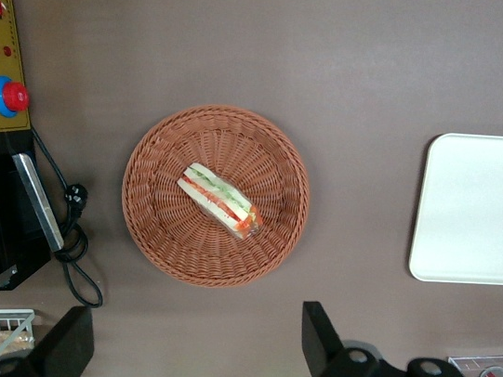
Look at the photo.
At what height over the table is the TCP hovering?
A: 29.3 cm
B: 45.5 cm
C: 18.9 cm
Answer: B
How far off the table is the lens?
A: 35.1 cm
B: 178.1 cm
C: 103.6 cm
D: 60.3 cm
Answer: D
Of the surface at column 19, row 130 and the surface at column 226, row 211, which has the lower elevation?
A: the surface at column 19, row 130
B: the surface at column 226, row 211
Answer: A
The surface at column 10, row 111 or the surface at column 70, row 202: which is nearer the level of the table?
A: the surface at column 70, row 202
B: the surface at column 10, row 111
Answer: A
